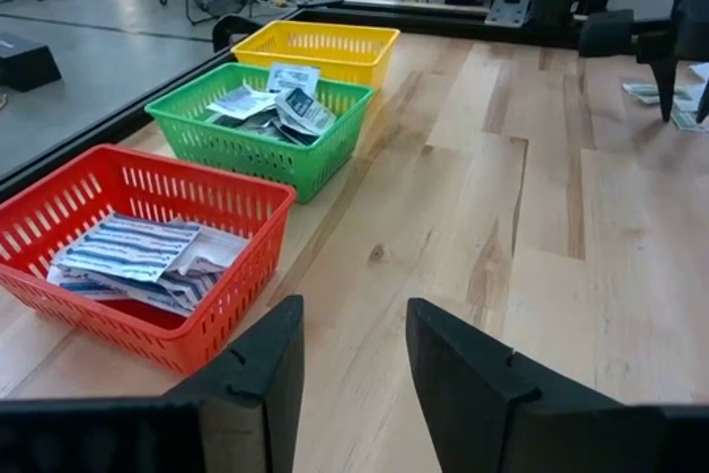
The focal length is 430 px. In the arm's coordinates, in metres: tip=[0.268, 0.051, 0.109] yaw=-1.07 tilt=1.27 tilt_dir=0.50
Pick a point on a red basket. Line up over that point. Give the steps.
Red basket: pixel (125, 181)
Spot straight below the gripper: below the picture
Offset right in the picture ≈ -0.145 m
Offset up in the picture ≈ 0.182 m
Picture right, in the arm's axes = (cos(yaw), sin(yaw)) = (cos(-1.07), sin(-1.07)) = (0.480, -0.877)
Picture up, in the arm's axes = (-sin(yaw), cos(yaw)) = (0.877, 0.480)
Move = offset right * picture right + offset up * picture up = -0.145 * (0.480, -0.877) + 0.182 * (0.877, 0.480) = (0.090, 0.215) m
Target = tip + move = (0.268, 0.051) + (0.090, 0.215) = (0.358, 0.266) m
Distance to move = sqrt(0.090^2 + 0.215^2) = 0.233 m
Already lined up (within 0.02 m)? 0.233 >= 0.02, so no
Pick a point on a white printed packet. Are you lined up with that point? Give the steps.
White printed packet: pixel (128, 248)
Spot straight below the gripper: below the picture
Offset right in the picture ≈ -0.121 m
Offset up in the picture ≈ 0.115 m
Picture right, in the arm's axes = (cos(yaw), sin(yaw)) = (cos(-1.07), sin(-1.07)) = (0.480, -0.877)
Picture up, in the arm's axes = (-sin(yaw), cos(yaw)) = (0.877, 0.480)
Move = offset right * picture right + offset up * picture up = -0.121 * (0.480, -0.877) + 0.115 * (0.877, 0.480) = (0.043, 0.161) m
Target = tip + move = (0.268, 0.051) + (0.043, 0.161) = (0.311, 0.212) m
Distance to move = sqrt(0.043^2 + 0.161^2) = 0.167 m
Lined up (within 0.02 m)? 0.167 >= 0.02, so no
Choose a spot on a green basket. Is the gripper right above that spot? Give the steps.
Green basket: pixel (206, 143)
Spot straight below the gripper: below the picture
Offset right in the picture ≈ -0.100 m
Offset up in the picture ≈ 0.235 m
Picture right, in the arm's axes = (cos(yaw), sin(yaw)) = (cos(-1.07), sin(-1.07)) = (0.480, -0.877)
Picture up, in the arm's axes = (-sin(yaw), cos(yaw)) = (0.877, 0.480)
Move = offset right * picture right + offset up * picture up = -0.100 * (0.480, -0.877) + 0.235 * (0.877, 0.480) = (0.158, 0.200) m
Target = tip + move = (0.268, 0.051) + (0.158, 0.200) = (0.426, 0.251) m
Distance to move = sqrt(0.158^2 + 0.200^2) = 0.255 m
Lined up (within 0.02 m)? 0.255 >= 0.02, so no
